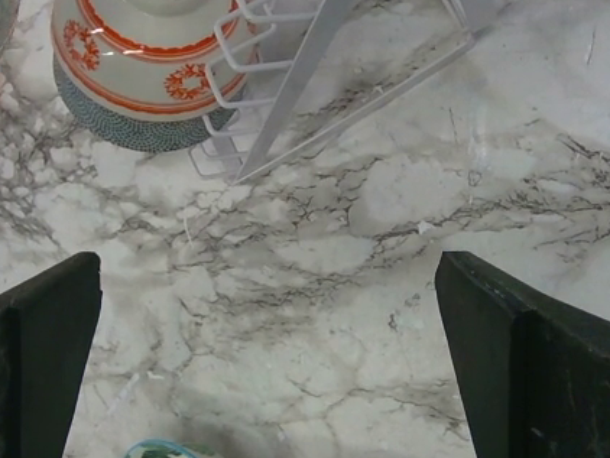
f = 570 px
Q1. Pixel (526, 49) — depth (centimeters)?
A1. approximately 31.1 cm

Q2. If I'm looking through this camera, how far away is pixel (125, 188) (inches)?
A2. approximately 19.0 in

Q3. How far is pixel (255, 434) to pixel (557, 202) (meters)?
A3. approximately 0.276 m

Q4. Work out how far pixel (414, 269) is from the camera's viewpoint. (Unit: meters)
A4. approximately 0.361 m

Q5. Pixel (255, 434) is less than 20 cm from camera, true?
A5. no

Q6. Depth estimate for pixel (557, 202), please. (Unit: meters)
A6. approximately 0.314 m

